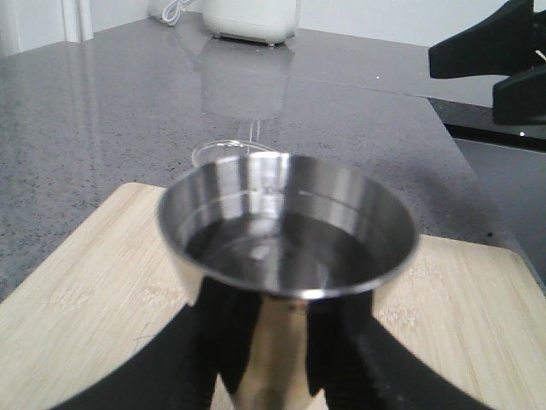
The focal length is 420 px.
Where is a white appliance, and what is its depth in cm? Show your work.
Pixel: (268, 21)
Edge pixels: (204, 23), (298, 23)
Size in the image = 298 - 204 = 94 px
Real size ≈ 18.8 cm
Distance from the camera = focal length × real size / size in the image = 420 × 18.8 / 94 = 84.0 cm
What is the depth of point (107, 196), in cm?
30.6
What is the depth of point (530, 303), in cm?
23.6
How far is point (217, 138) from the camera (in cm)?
42.5
